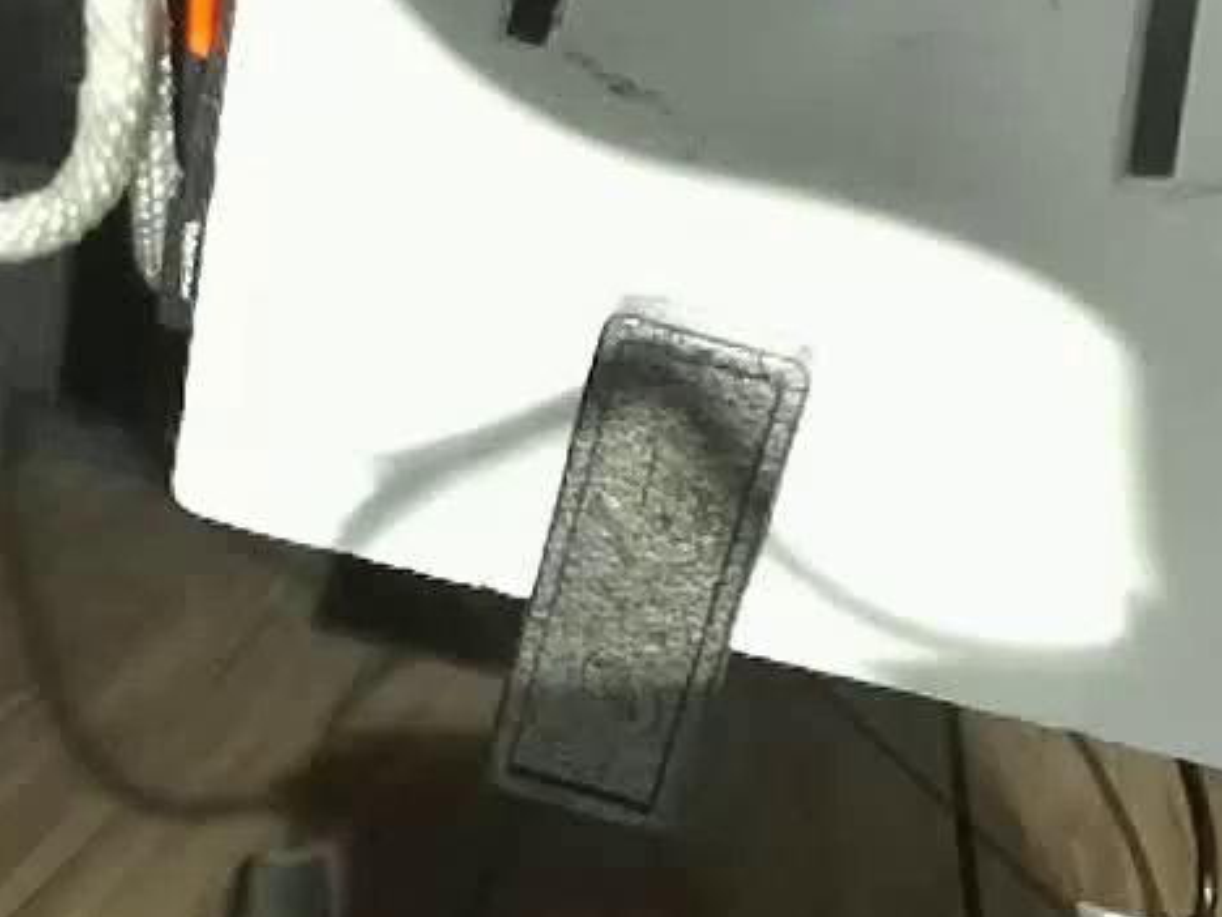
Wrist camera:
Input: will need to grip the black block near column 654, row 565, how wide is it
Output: 0.048 m
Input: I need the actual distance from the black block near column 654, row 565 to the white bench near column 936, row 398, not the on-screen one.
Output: 0.078 m
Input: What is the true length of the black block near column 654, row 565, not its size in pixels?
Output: 0.119 m
